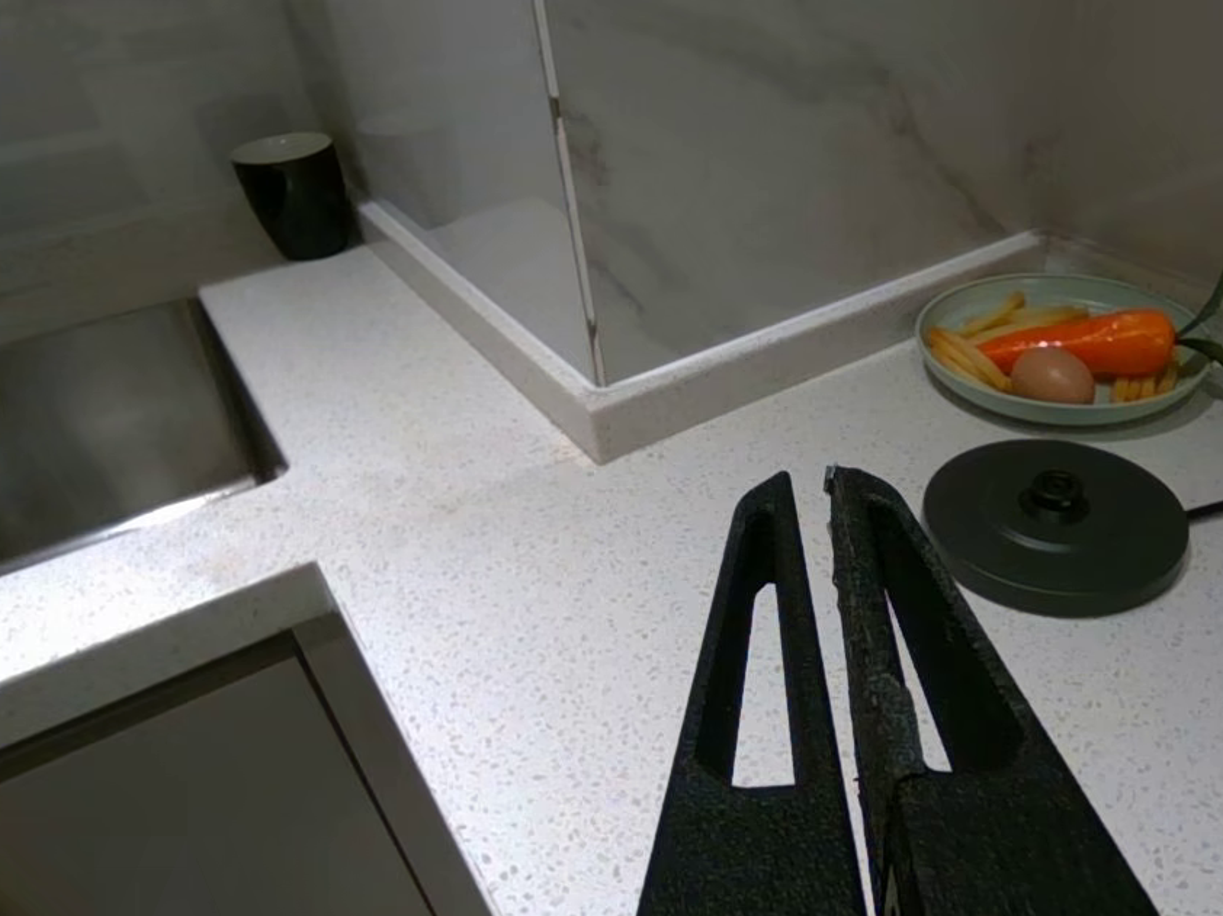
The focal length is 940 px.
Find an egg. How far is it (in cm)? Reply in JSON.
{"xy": [1052, 379], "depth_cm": 57.9}
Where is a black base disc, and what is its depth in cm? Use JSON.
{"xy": [1058, 527], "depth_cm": 48.8}
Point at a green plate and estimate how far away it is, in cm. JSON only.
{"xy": [941, 309], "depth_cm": 68.3}
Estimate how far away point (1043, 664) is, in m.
0.438
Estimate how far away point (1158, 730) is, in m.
0.407
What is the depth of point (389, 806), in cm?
65.7
